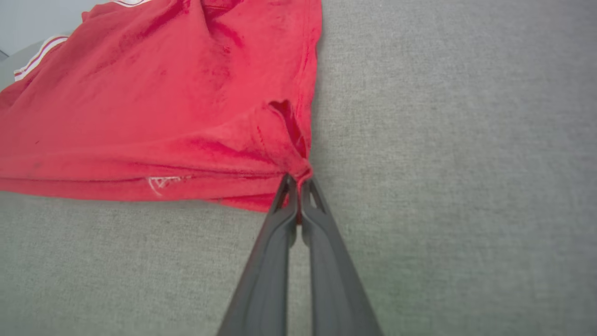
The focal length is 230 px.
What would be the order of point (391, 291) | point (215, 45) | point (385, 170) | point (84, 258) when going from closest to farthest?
1. point (391, 291)
2. point (385, 170)
3. point (84, 258)
4. point (215, 45)

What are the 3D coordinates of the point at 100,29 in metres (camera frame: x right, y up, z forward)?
(-0.243, 0.168, 0.270)

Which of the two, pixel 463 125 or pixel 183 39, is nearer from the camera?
pixel 463 125

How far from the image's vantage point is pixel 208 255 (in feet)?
0.487

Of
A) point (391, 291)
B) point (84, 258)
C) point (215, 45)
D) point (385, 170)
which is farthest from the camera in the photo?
point (215, 45)

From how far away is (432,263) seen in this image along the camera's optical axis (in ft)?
0.404

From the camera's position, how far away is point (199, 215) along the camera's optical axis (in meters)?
0.159

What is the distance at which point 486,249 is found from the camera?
120 millimetres

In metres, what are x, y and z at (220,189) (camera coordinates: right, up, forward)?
(-0.051, -0.015, 0.151)

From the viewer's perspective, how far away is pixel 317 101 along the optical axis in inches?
7.01

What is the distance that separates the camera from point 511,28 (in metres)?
0.180

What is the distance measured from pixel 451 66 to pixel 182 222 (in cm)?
22.9

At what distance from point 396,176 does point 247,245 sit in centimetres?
10.4

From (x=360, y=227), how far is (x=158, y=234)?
0.139 m

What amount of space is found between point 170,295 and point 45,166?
162mm

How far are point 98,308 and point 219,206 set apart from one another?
0.111 m

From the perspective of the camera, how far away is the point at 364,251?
132 millimetres

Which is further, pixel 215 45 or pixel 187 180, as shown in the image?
pixel 215 45

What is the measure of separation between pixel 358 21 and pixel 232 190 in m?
0.195

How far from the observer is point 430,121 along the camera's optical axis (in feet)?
0.508

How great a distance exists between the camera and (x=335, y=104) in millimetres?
174

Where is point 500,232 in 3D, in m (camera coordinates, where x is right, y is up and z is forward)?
(0.111, -0.036, 0.122)
